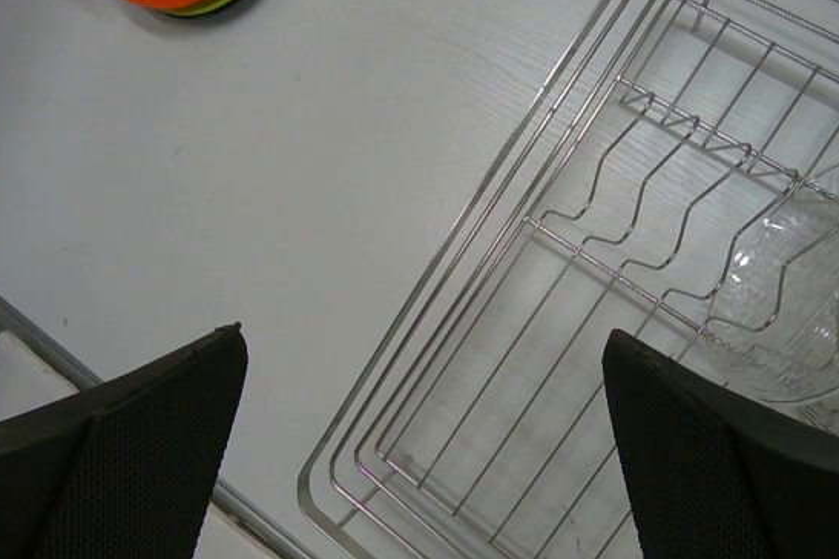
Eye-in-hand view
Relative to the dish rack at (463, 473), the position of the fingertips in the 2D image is higher.
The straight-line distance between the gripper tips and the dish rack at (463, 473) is 309 millimetres.
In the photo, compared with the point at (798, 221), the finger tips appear lower.
